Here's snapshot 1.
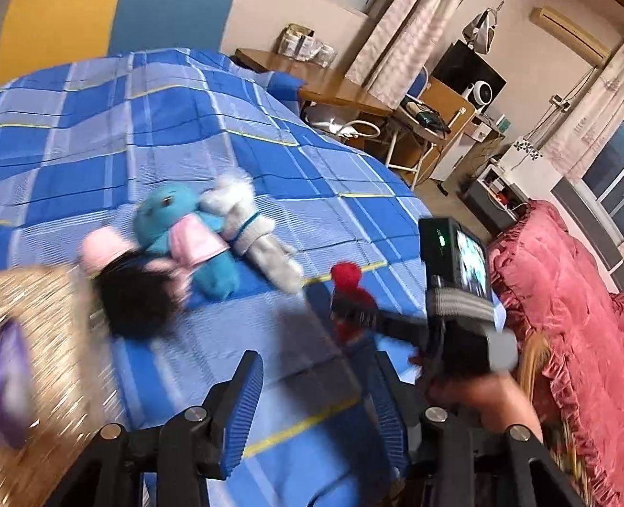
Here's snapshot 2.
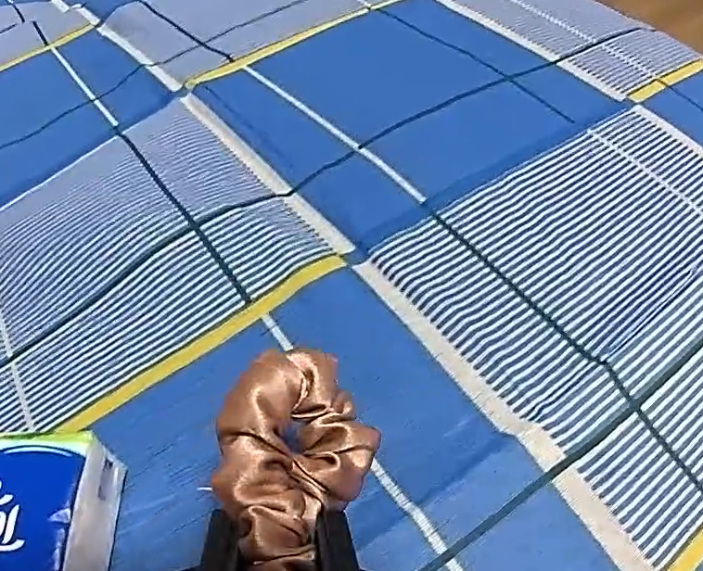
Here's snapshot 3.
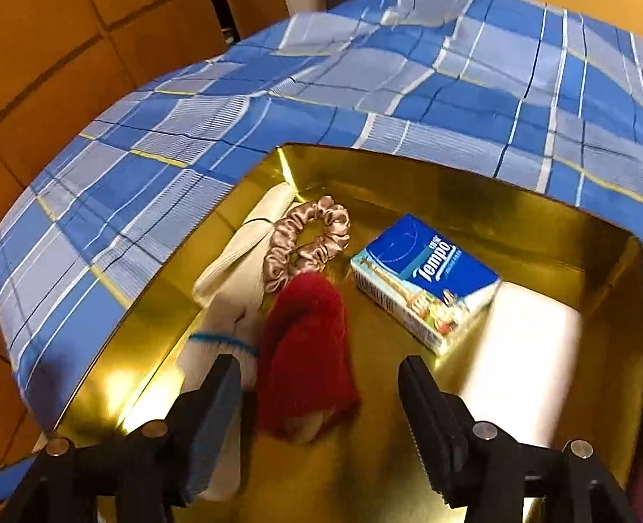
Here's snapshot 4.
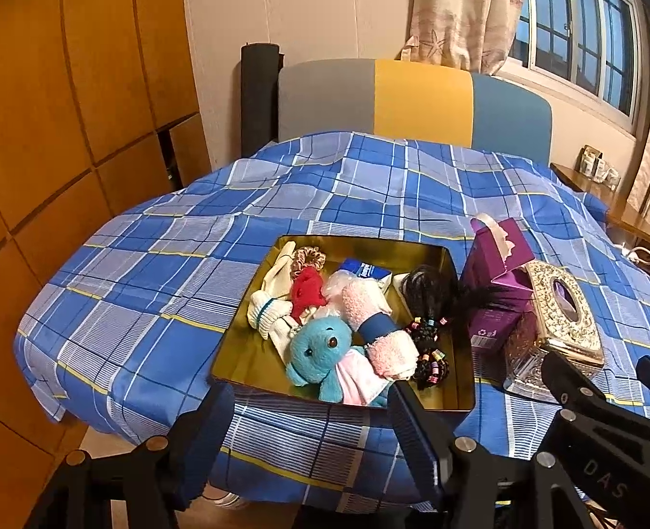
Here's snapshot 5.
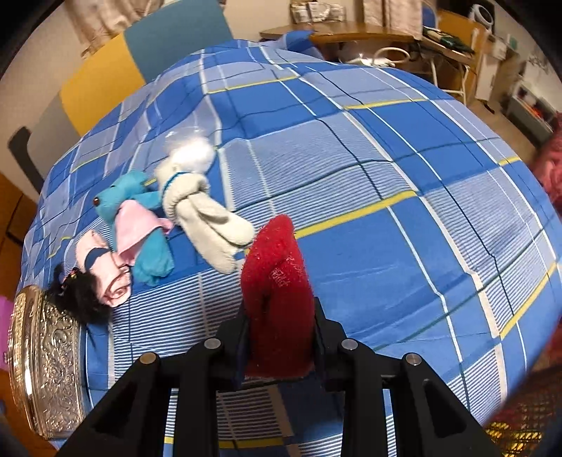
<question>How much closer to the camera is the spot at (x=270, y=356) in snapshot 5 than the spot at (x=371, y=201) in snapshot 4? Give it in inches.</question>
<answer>23 inches</answer>
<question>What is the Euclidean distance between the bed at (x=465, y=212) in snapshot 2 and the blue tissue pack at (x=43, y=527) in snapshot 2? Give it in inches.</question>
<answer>around 7 inches</answer>
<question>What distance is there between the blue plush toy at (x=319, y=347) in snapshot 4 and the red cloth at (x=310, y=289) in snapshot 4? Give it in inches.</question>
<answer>around 5 inches</answer>
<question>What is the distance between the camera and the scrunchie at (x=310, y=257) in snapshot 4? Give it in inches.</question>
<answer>around 19 inches</answer>
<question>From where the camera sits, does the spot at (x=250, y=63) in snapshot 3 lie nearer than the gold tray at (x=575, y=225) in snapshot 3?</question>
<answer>no</answer>
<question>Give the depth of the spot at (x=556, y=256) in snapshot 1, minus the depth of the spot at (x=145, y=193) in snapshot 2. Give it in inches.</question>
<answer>30 inches</answer>
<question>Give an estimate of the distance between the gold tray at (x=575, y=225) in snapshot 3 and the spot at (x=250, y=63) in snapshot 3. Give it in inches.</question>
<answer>around 23 inches</answer>
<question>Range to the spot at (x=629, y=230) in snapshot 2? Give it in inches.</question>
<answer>around 8 inches</answer>
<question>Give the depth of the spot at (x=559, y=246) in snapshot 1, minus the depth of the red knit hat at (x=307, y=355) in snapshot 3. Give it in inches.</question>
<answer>39 inches</answer>
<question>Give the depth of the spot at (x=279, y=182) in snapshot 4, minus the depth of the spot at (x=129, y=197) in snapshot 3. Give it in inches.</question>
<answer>16 inches</answer>
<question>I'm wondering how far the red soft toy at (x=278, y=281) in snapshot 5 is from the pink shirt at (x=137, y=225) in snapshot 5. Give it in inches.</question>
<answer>around 7 inches</answer>
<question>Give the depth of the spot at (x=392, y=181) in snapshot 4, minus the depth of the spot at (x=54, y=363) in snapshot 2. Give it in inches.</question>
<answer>22 inches</answer>
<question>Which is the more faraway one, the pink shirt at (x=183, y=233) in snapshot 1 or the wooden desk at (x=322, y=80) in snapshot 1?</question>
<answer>the wooden desk</answer>
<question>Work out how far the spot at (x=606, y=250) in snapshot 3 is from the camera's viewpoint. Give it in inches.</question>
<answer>around 7 inches</answer>
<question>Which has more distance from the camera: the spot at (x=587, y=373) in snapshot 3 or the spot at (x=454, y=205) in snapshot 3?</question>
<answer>the spot at (x=454, y=205) in snapshot 3</answer>
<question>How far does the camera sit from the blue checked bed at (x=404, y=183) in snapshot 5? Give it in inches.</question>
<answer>around 7 inches</answer>
